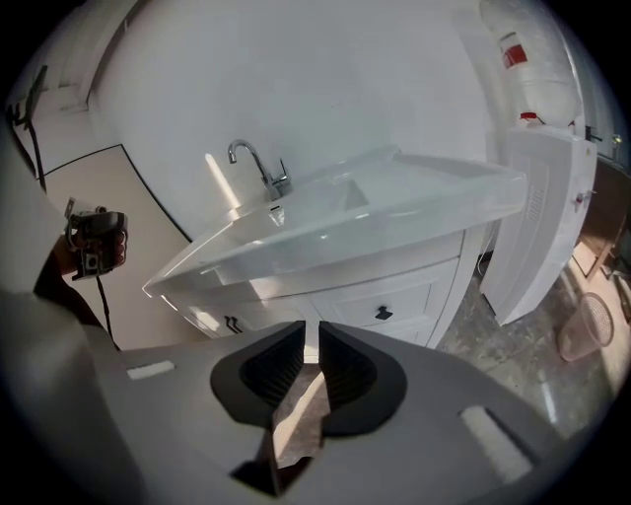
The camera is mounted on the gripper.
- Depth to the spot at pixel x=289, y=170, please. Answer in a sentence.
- Along the camera's viewing axis, the spot at pixel x=289, y=170 is 0.585 m out.
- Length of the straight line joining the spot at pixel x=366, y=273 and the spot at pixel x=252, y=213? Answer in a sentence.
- The spot at pixel x=252, y=213 lies at a distance from the spot at pixel x=366, y=273 of about 0.535 m.
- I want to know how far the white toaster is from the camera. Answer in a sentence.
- I can't answer that: there isn't a white toaster in the photo.
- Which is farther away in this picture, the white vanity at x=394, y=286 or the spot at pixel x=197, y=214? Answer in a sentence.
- Between the white vanity at x=394, y=286 and the spot at pixel x=197, y=214, the one lying at greater depth is the spot at pixel x=197, y=214.
